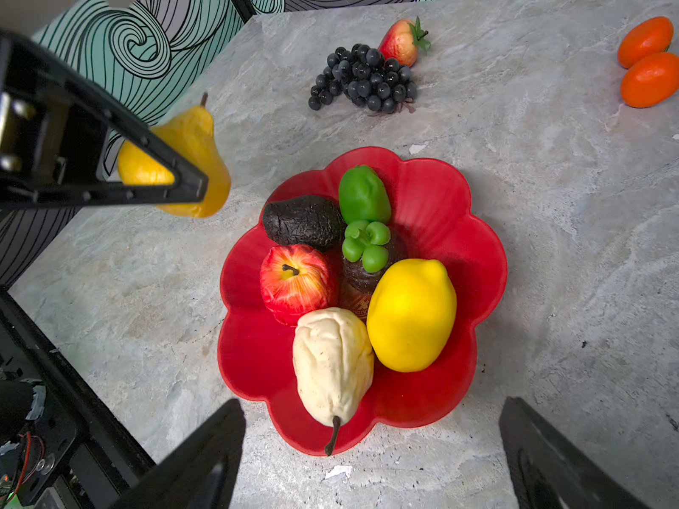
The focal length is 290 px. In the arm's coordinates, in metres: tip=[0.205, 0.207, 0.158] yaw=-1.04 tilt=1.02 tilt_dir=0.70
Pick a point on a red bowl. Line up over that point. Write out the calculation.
Red bowl: pixel (406, 400)
Where the gripper would land: (412, 420)
Error right in the image ≈ -0.005 m
Error up in the image ≈ 0.012 m
Image right, in the arm's axes = (cos(yaw), sin(yaw)) = (cos(-1.04), sin(-1.04)) = (0.506, -0.862)
Image up, in the arm's axes = (-sin(yaw), cos(yaw)) = (0.862, 0.506)
Move = error right × image right + error up × image up = -0.005 × (0.506, -0.862) + 0.012 × (0.862, 0.506) = (0.008, 0.010) m
New position = tip + move = (0.205, 0.207) + (0.008, 0.010) = (0.213, 0.217) m
Distance to move = √(0.008² + 0.010²) = 0.013 m
Lined up before the move (within 0.02 m)? 0.013 < 0.02, so yes
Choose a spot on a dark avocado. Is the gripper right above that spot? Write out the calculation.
Dark avocado: pixel (304, 219)
Where the gripper would land: (412, 420)
Error right in the image ≈ -0.088 m
Error up in the image ≈ 0.156 m
Image right, in the arm's axes = (cos(yaw), sin(yaw)) = (cos(-1.04), sin(-1.04)) = (0.506, -0.862)
Image up, in the arm's axes = (-sin(yaw), cos(yaw)) = (0.862, 0.506)
Move = error right × image right + error up × image up = -0.088 × (0.506, -0.862) + 0.156 × (0.862, 0.506) = (0.090, 0.155) m
New position = tip + move = (0.205, 0.207) + (0.090, 0.155) = (0.295, 0.362) m
Distance to move = √(0.090² + 0.155²) = 0.179 m
Lined up (within 0.02 m)? 0.179 ≥ 0.02, so no
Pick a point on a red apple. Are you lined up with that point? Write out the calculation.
Red apple: pixel (298, 278)
Where the gripper would land: (412, 420)
Error right in the image ≈ -0.082 m
Error up in the image ≈ 0.095 m
Image right, in the arm's axes = (cos(yaw), sin(yaw)) = (cos(-1.04), sin(-1.04)) = (0.506, -0.862)
Image up, in the arm's axes = (-sin(yaw), cos(yaw)) = (0.862, 0.506)
Move = error right × image right + error up × image up = -0.082 × (0.506, -0.862) + 0.095 × (0.862, 0.506) = (0.040, 0.119) m
New position = tip + move = (0.205, 0.207) + (0.040, 0.119) = (0.245, 0.326) m
Distance to move = √(0.040² + 0.119²) = 0.126 m
Lined up (within 0.02 m)? 0.126 ≥ 0.02, so no
